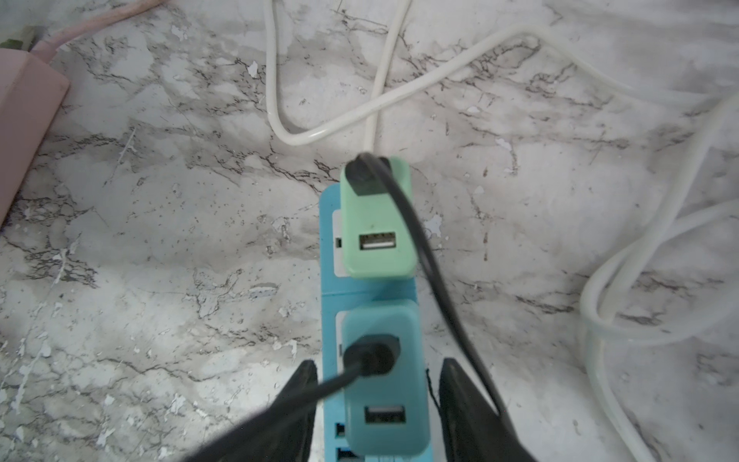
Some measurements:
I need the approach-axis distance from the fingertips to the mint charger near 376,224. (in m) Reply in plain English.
The gripper's remaining advance to be level with the mint charger near 376,224 is 0.016 m.
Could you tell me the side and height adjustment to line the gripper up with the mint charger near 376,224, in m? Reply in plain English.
Getting the TCP in line with the mint charger near 376,224 takes 0.001 m to the right and 0.050 m up.
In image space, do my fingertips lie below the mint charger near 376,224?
Yes.
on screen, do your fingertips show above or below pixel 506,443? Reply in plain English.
The fingertips appear above pixel 506,443 in the photo.
